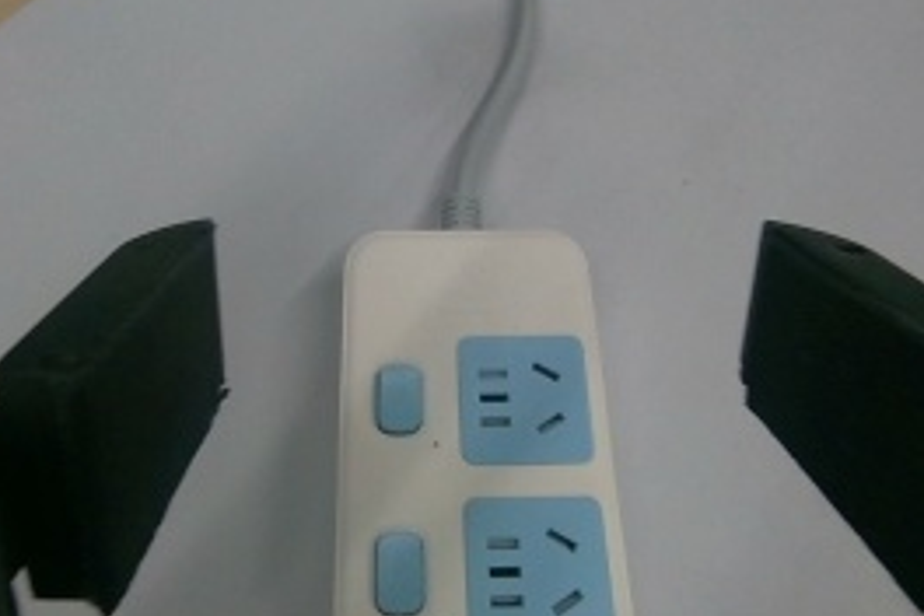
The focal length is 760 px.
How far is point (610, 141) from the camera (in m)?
0.273
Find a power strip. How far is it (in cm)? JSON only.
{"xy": [481, 523], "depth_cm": 18.6}
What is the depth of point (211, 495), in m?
0.216
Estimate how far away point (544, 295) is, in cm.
21.4
